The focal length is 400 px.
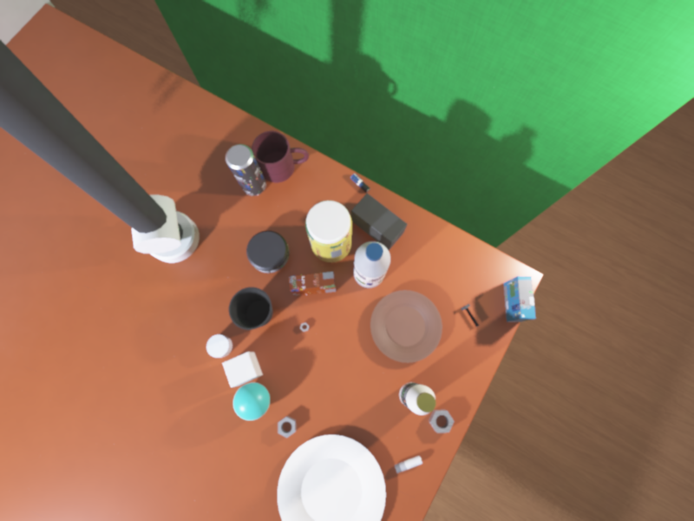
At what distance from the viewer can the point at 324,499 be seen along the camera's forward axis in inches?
29.05

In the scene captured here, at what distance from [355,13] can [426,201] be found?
2.471ft

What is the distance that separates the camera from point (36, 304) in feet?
2.725

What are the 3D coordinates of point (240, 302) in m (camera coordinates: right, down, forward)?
(-0.208, 0.082, 0.786)

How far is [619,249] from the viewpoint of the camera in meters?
1.647

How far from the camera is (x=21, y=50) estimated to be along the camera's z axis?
0.983m

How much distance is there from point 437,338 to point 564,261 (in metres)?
1.104

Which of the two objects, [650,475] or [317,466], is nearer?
[317,466]

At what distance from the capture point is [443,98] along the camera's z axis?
3.232 feet

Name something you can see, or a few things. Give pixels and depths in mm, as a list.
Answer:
- can (245, 169): 771 mm
- plate (331, 483): 745 mm
- cup (251, 308): 824 mm
- mug (273, 152): 911 mm

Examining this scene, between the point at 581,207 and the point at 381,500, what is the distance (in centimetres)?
149.1

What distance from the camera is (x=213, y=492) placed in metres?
0.745

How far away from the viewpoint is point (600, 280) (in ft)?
5.299

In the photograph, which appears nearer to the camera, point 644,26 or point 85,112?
point 644,26

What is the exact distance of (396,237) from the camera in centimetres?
80.3

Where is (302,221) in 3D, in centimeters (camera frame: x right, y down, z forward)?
(-9.7, -8.4, 87.4)

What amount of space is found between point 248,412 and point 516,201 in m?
0.947

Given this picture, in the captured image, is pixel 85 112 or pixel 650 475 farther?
pixel 650 475
